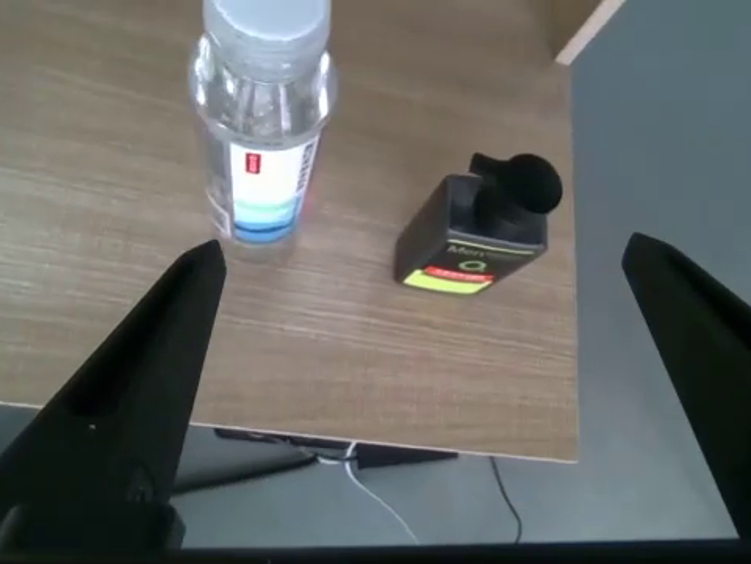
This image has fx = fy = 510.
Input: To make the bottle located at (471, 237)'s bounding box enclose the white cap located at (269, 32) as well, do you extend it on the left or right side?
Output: Left
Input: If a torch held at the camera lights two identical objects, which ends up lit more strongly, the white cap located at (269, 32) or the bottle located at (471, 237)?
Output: The white cap
